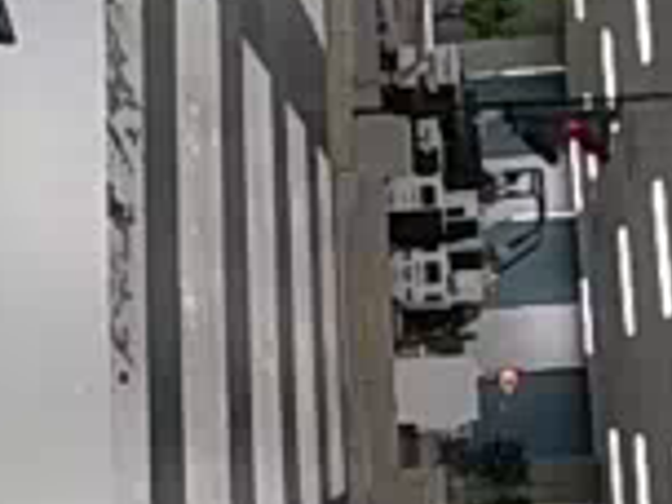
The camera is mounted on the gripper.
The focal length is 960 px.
Query: depth check: the spot at pixel (187, 479) vs the spot at pixel (426, 214), which is farther
Result: The spot at pixel (426, 214)
Query: closer to camera: the spot at pixel (506, 170) or the spot at pixel (152, 448)?
Result: The spot at pixel (152, 448)
Query: Tell me how far into the scene the spot at pixel (130, 475) sits, measured from the camera.
Result: 2.68 metres
Query: Report the depth value at the spot at pixel (554, 210).
Result: 11.49 metres
Query: please estimate depth for the spot at pixel (541, 338)
Result: 11.53 metres
